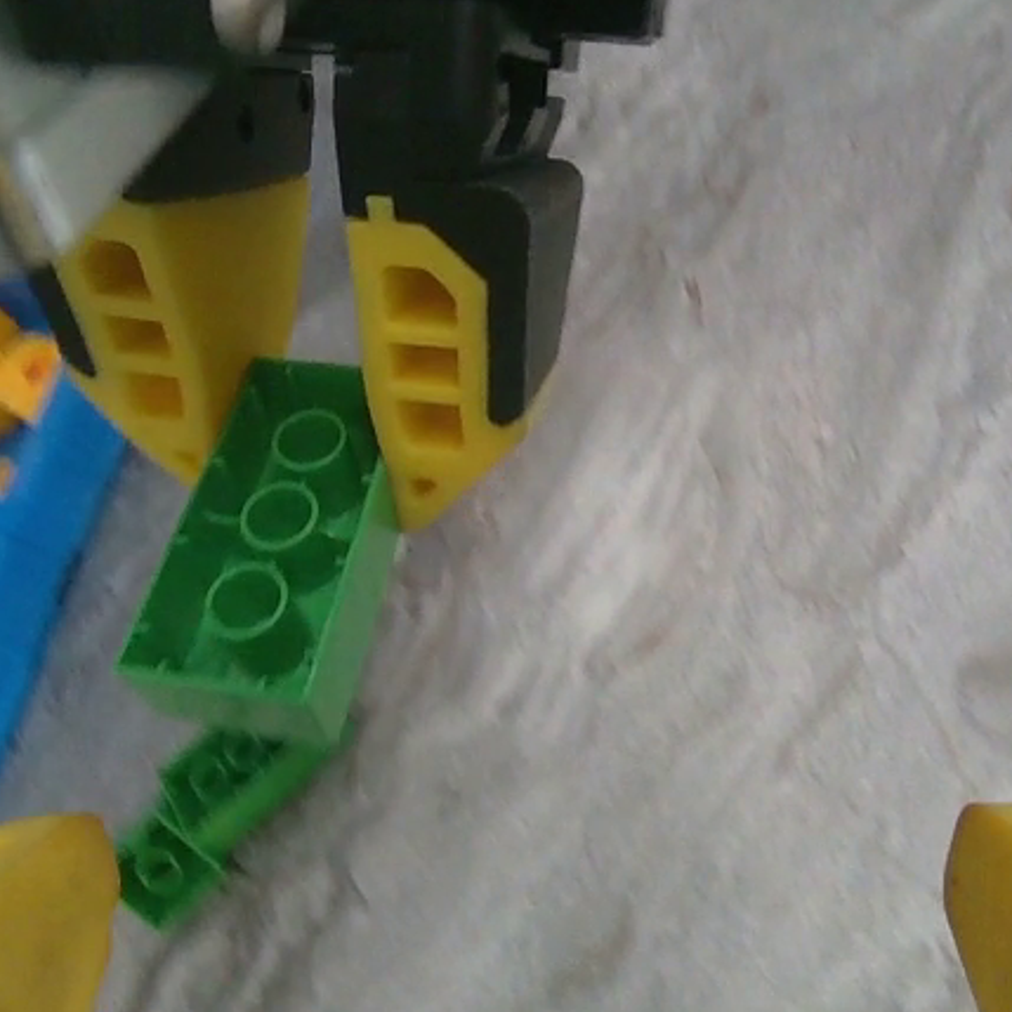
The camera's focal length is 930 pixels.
Starting from the middle of the photo, should the arm slide left or right to touch the green brick located at (251,638)?
(A) left (B) right
Answer:
A
If the green brick located at (251,638) were slid straight up to the top edge of the photo, would it still be in the left half?
(A) no (B) yes
Answer:
B
